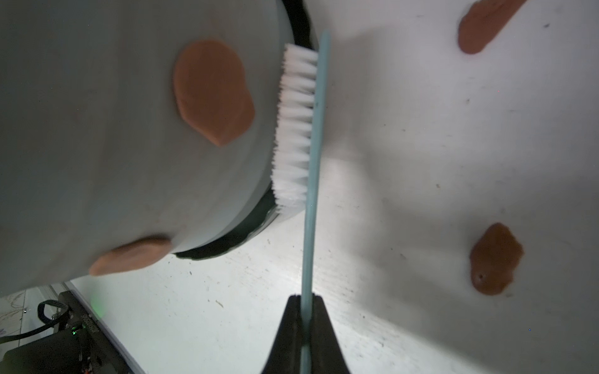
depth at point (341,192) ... 5.3 in
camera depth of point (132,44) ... 2.0 in
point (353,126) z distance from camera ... 5.2 in
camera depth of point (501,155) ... 3.9 in
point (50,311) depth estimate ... 11.8 in
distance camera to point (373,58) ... 5.0 in
